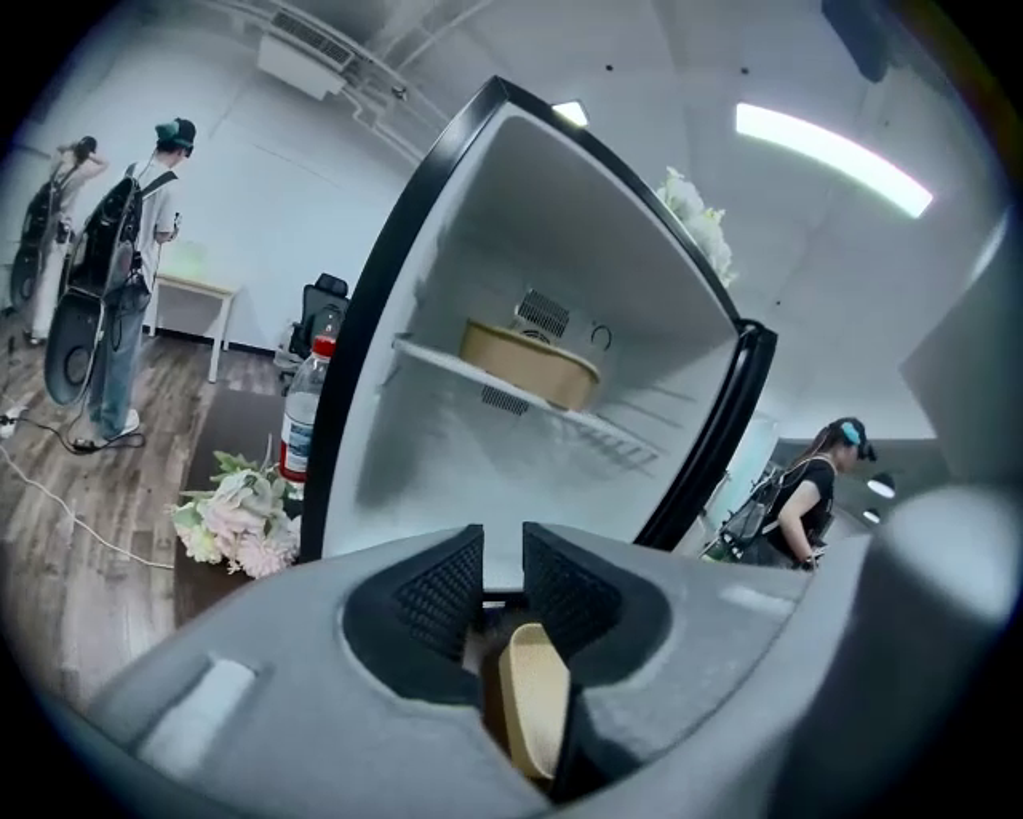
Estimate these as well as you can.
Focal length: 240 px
Would the yellow container go between two walls 120 millimetres apart? True or false?
=> True
how long the yellow container is?
=> 152 millimetres
The yellow container at (531, 365) is how far from the bottle at (304, 419)?
=> 274 millimetres
Tell me the distance from the viewpoint to the bottle.
=> 242 millimetres
